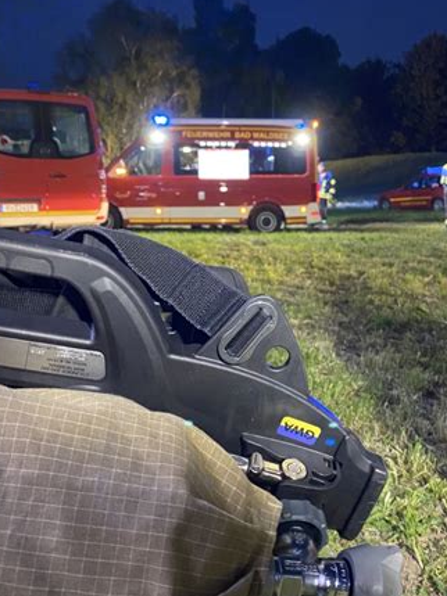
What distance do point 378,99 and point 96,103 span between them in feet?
97.9

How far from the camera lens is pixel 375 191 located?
51.6 metres

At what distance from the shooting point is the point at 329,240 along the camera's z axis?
13.8 metres

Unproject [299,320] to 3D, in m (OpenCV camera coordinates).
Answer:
(0.51, 0.15, 5.73)

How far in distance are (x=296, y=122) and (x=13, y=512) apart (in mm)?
21417

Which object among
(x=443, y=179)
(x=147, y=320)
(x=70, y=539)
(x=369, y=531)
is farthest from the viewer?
(x=443, y=179)

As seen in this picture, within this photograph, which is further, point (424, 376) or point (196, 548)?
point (424, 376)

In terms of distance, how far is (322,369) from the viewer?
4340mm

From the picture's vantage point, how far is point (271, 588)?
1421 mm

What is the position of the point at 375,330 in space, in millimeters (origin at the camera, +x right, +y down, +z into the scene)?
(974, 209, 5412)

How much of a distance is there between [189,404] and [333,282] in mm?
6314

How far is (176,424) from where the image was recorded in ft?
4.48

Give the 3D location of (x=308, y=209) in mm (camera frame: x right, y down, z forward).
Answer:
(2153, -2223, 21321)

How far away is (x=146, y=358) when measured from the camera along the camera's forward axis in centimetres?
156

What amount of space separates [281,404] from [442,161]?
53437 millimetres

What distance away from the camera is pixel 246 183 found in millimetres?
21137

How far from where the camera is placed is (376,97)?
6512 cm

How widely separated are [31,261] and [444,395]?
9.27ft

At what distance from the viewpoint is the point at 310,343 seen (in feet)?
16.3

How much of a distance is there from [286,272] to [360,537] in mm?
6190

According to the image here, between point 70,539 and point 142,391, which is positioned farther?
point 142,391

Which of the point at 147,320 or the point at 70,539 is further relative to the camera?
the point at 147,320

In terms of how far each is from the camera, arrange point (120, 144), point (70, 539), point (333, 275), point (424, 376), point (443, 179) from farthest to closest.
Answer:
point (120, 144), point (443, 179), point (333, 275), point (424, 376), point (70, 539)
